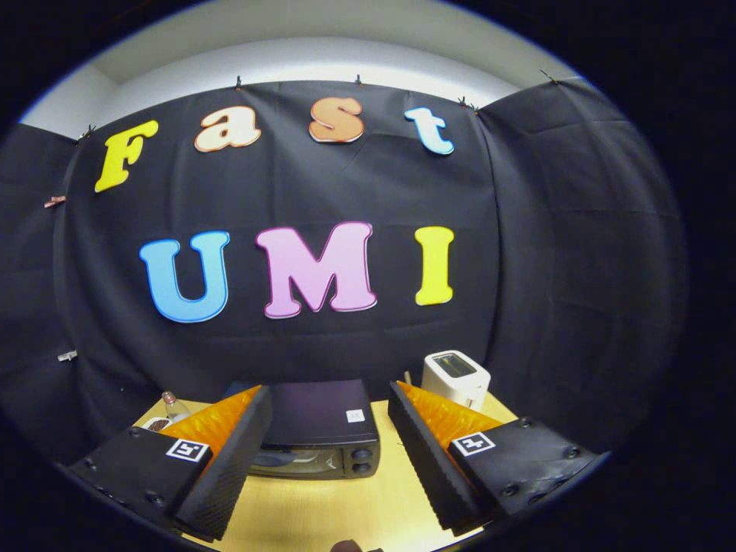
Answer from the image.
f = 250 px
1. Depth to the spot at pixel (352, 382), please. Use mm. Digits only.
555
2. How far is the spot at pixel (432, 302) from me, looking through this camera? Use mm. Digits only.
911
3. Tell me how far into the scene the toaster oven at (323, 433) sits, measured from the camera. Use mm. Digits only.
349
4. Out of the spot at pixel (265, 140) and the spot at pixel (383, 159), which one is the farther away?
spot at pixel (383, 159)
